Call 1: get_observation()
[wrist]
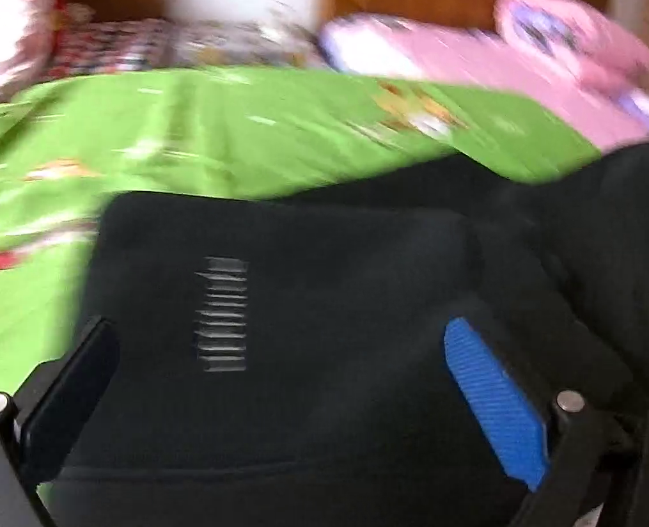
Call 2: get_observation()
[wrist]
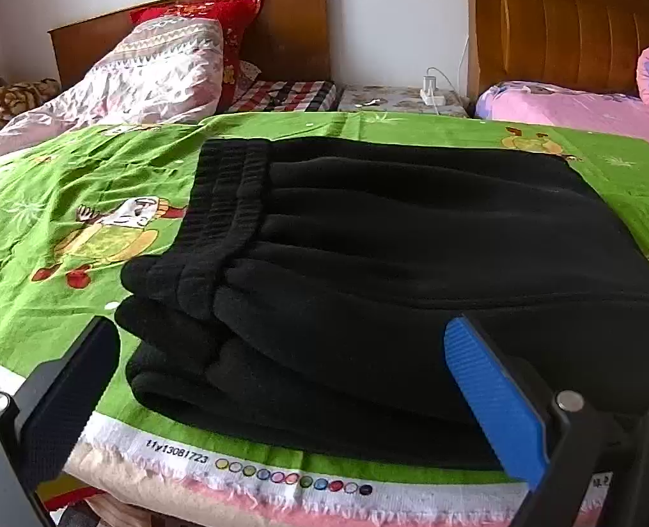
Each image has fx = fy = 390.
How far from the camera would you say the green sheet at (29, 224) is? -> About 33 centimeters
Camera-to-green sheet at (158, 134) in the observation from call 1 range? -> About 32 centimeters
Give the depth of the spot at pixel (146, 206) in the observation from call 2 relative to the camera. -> About 35 centimeters
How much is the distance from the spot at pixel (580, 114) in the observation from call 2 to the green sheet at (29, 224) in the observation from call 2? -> About 133 centimeters
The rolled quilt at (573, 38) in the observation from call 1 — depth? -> About 106 centimeters
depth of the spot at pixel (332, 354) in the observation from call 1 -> About 17 centimeters
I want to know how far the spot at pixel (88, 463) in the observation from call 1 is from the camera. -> About 12 centimeters
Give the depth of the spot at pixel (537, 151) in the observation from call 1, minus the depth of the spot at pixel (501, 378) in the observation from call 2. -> 35 centimeters
